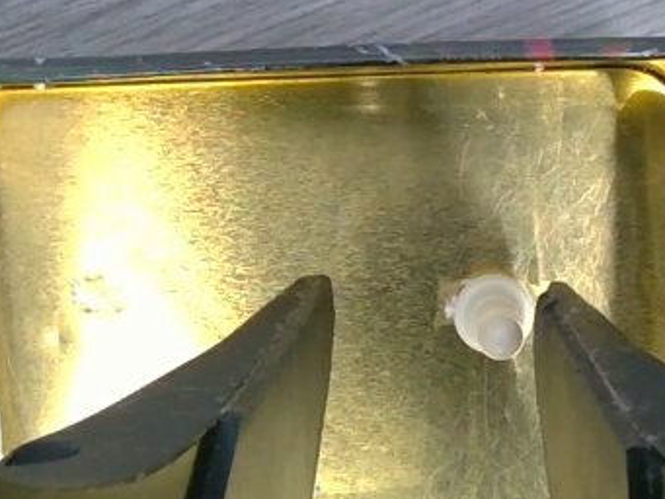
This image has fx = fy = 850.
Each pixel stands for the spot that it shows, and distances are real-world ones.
distance the spot at x=289, y=390 and the spot at x=39, y=191
No need to be exact.
Answer: About 10cm
Check: the spot at x=496, y=369 nearer than 10cm to camera? True or false?
Answer: False
Tell me the distance from the viewpoint to the spot at x=621, y=12. No need to be exact.
Answer: About 16cm
Could you estimate how far the spot at x=39, y=191 is from the camera? No need to be exact.
Answer: About 18cm
Is the separation between the spot at x=568, y=349 and the camera under 4cm? True or false?
Answer: False
Is the spot at x=139, y=110 more distant from the camera than 7cm? True or false?
Answer: True
